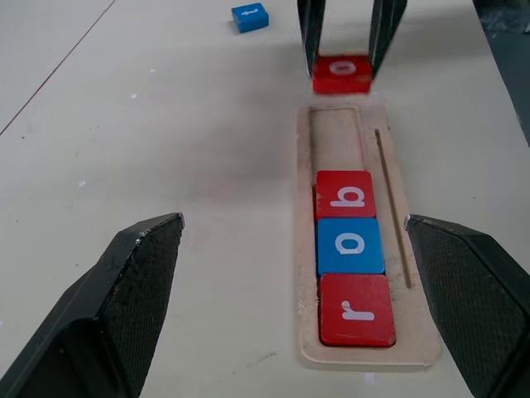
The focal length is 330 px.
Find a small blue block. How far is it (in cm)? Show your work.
Location: (248, 16)
Edges: (233, 21), (267, 13)
Span in pixels = sqrt((267 - 233)^2 + (21 - 13)^2) = 35 px
Actual span: about 3.3 cm
Distance = focal length * actual span / span in pixels = 330 * 3.3 / 35 = 31.1 cm
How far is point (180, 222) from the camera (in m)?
0.102
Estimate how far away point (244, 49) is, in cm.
28.8
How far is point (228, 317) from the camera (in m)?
0.156
